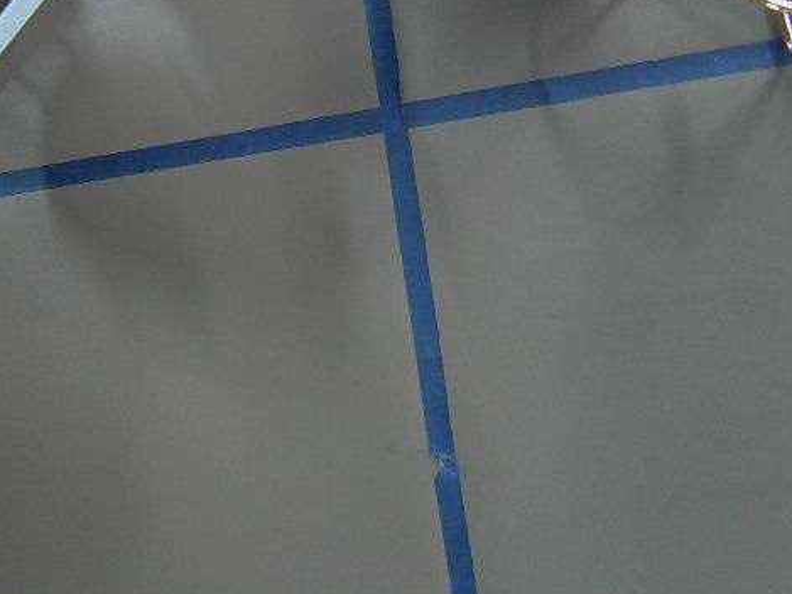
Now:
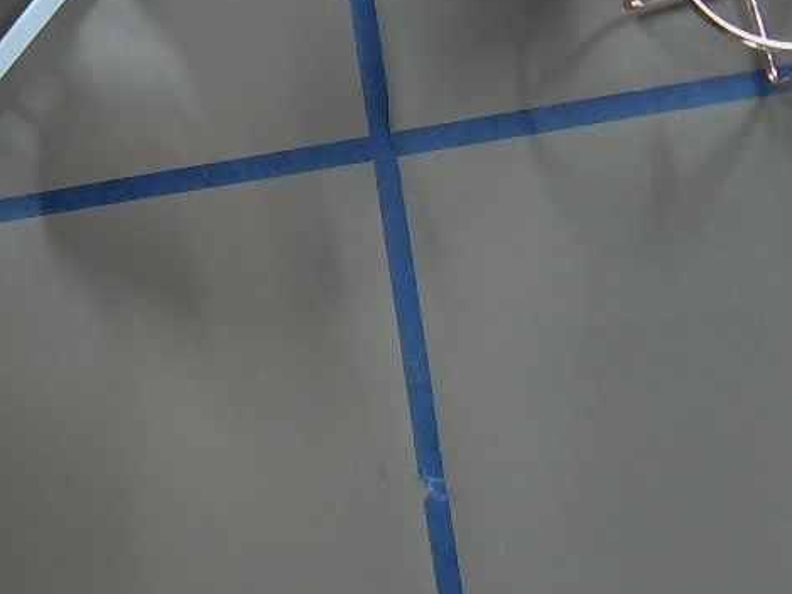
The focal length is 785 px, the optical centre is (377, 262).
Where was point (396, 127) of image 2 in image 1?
[406, 98]
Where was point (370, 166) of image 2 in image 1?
[380, 138]
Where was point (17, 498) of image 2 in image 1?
[23, 475]
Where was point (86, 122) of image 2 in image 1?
[91, 93]
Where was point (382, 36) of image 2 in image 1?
[392, 5]
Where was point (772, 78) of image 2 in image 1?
[791, 47]
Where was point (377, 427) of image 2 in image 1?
[387, 403]
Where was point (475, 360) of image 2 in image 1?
[486, 334]
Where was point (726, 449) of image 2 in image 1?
[742, 424]
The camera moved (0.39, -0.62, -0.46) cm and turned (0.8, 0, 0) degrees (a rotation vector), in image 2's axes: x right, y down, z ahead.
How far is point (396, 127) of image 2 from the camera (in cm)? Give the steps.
Match in image 1: (406, 98)
Lens distortion: small
Corrected for the turn = (406, 98) rotated by (-0.8, 0, 0) degrees = (406, 109)
Parallax in y = 109 - 127 = -18 px
Pixels from centre = 109 - 262 = -153 px
Depth = (focal length * move down - pixels from centre * move ahead) / parallax = (785 * (-0.62) - (-153) * (-0.46)) / (-18) = (-486.7 - 70.38) / (-18) = -557.08 / (-18) = 30.9 cm
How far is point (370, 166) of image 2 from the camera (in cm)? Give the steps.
Match in image 1: (380, 138)
Lens distortion: small
Corrected for the turn = (380, 138) rotated by (-0.8, 0, 0) degrees = (380, 149)
Parallax in y = 149 - 166 = -17 px
Pixels from centre = 149 - 262 = -113 px
Depth = (focal length * move down - pixels from centre * move ahead) / parallax = (785 * (-0.62) - (-113) * (-0.46)) / (-17) = (-486.7 - 51.98) / (-17) = -538.68 / (-17) = 31.7 cm
